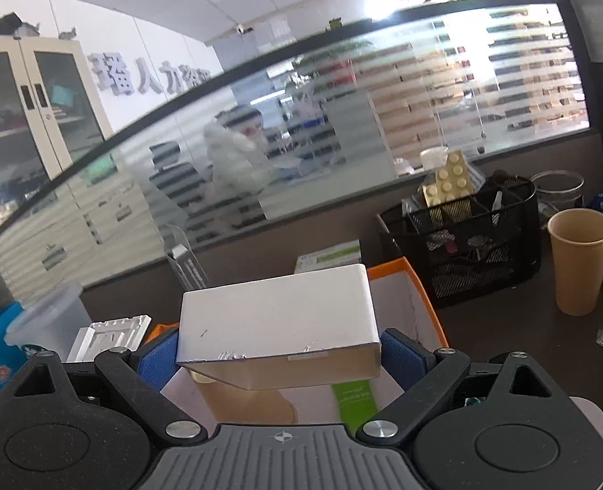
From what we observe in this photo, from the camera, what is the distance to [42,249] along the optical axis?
551 mm

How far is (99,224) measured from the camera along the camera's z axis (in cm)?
50.9

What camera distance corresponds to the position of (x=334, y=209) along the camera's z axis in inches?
17.80

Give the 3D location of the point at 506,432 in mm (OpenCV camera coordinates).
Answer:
(41, 36, 49)

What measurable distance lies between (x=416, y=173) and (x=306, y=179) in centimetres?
14.9

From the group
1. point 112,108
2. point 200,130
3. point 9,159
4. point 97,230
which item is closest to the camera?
point 200,130

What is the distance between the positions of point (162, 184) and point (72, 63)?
1.234 meters

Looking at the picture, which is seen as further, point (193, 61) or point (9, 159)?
point (193, 61)

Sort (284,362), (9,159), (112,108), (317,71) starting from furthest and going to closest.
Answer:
(112,108) > (9,159) > (317,71) > (284,362)

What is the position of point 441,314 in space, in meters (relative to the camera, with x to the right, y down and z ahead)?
(0.166, 0.081, 0.366)

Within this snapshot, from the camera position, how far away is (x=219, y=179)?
0.458 m

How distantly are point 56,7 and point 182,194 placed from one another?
7.719 ft

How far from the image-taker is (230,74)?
1.298 feet

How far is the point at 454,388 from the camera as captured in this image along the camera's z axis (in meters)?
0.073

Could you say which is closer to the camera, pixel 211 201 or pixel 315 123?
pixel 315 123

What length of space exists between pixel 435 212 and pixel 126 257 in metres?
0.498

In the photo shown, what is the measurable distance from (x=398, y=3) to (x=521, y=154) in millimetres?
5102

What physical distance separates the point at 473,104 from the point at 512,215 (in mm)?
162

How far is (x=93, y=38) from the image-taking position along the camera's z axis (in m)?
1.767

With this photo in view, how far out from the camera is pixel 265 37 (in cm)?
420.6

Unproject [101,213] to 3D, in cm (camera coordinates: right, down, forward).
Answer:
(-34.1, -5.5, 50.0)

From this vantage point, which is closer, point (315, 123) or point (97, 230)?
point (315, 123)

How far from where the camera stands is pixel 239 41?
4199 millimetres
